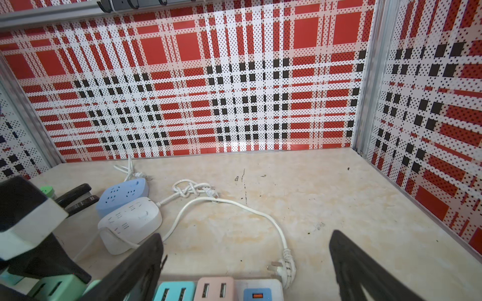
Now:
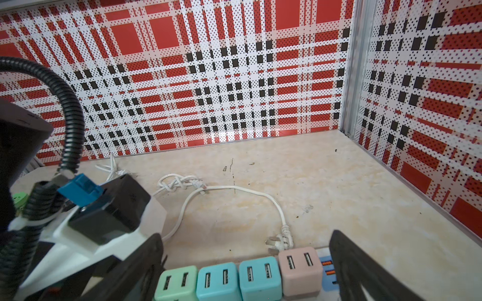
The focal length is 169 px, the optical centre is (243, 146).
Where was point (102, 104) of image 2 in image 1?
[124, 108]
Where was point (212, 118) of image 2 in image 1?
[226, 128]
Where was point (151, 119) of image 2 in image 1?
[168, 125]
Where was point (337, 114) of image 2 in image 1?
[350, 132]
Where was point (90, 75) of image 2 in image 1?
[117, 81]
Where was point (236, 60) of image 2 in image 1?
[253, 75]
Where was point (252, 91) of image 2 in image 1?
[266, 104]
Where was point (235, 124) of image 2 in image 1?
[247, 135]
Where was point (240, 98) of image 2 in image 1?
[254, 110]
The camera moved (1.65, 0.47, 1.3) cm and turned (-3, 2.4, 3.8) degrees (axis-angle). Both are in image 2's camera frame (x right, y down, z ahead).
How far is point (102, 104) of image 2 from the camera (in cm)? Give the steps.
Same point in image 1: (124, 108)
Lens distortion: small
Corrected for the turn = (124, 108) rotated by (3, -2.4, -3.8) degrees = (109, 106)
Parallax in x = 109 - 102 = 7 px, too small to triangulate
Depth by eye: about 59.3 cm
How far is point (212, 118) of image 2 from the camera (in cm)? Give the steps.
Same point in image 1: (226, 128)
Lens distortion: small
Corrected for the turn = (226, 128) rotated by (3, -2.4, -3.8) degrees = (217, 120)
Parallax in x = 217 - 212 = 5 px, too small to triangulate
Depth by eye: about 63.2 cm
